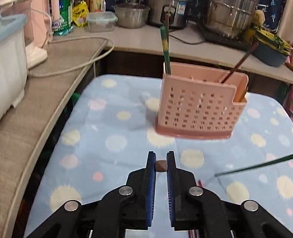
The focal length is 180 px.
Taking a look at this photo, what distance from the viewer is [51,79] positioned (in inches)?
15.86

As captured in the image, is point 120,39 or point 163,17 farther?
point 163,17

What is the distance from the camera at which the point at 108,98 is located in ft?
1.539

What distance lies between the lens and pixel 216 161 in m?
0.348

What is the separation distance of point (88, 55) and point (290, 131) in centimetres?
68.8

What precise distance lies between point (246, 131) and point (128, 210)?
0.443 meters

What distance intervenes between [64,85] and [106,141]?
172 mm

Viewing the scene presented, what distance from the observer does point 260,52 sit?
743 mm

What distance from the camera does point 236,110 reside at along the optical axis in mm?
340

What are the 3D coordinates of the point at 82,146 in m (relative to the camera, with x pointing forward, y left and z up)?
(0.353, 0.135, -0.058)

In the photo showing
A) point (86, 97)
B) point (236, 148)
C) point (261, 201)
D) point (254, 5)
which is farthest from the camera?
point (254, 5)

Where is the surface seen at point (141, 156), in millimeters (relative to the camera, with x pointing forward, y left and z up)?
(349, 10, -75)

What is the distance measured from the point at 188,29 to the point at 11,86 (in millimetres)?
981

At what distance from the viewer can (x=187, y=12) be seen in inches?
33.26

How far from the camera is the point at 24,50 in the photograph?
11.66 inches

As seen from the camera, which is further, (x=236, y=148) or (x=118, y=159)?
(x=236, y=148)

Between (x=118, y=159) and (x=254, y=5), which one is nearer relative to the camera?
(x=118, y=159)

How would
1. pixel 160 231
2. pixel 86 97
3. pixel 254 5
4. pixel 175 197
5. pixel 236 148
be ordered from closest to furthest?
pixel 175 197 < pixel 160 231 < pixel 236 148 < pixel 86 97 < pixel 254 5

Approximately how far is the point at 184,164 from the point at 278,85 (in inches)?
35.16

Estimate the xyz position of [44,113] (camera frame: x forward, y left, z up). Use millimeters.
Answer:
(319, 209, 10)

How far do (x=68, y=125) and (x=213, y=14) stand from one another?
83.5 cm

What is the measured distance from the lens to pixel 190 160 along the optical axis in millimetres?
350

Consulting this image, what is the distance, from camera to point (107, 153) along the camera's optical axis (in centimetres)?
34.7
